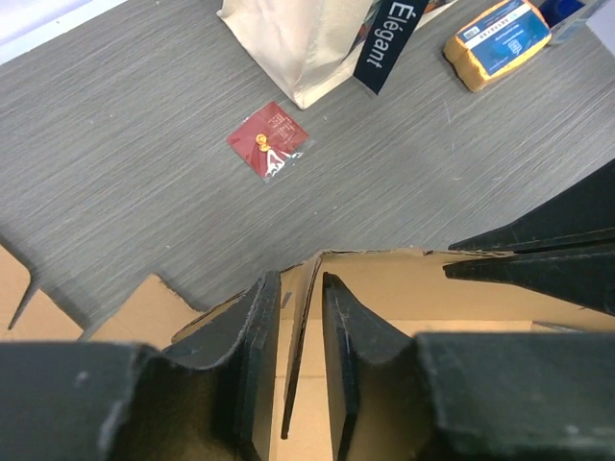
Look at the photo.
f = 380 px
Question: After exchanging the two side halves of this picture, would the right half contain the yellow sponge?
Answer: no

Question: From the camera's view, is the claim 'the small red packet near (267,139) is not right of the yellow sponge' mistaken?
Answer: no

